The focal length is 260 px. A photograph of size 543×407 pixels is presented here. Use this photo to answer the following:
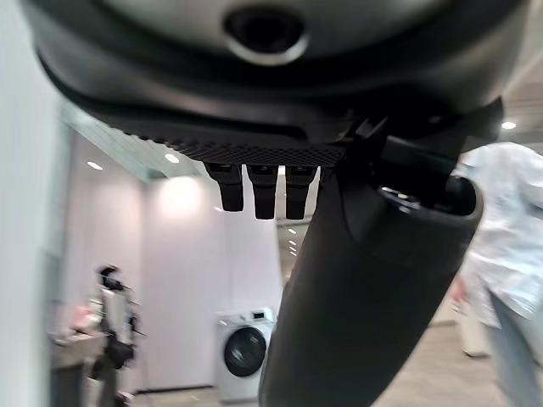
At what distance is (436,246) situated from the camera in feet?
0.18

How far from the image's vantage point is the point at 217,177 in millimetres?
129

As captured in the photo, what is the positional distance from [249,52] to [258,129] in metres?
0.01

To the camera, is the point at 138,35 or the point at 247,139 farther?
the point at 247,139

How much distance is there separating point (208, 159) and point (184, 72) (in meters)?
0.04

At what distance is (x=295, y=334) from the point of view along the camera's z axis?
71 millimetres

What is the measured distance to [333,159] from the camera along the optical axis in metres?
0.07

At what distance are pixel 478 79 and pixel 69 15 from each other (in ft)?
0.23

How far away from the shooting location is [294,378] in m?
0.08

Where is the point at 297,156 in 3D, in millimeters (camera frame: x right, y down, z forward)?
(4, -17, 75)

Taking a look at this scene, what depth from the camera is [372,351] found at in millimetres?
67

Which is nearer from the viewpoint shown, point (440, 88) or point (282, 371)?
point (440, 88)

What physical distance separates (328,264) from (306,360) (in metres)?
0.03

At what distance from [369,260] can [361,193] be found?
0.01 m

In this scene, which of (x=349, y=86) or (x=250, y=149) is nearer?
(x=349, y=86)

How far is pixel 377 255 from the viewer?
0.06 meters

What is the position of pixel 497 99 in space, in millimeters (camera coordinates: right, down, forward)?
(44, -24, 53)

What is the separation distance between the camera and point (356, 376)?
0.07 metres

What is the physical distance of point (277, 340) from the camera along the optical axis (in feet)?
0.26

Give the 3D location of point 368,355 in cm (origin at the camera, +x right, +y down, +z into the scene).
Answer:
(2.2, 3.7, 6.8)

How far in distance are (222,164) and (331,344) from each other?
0.09 m
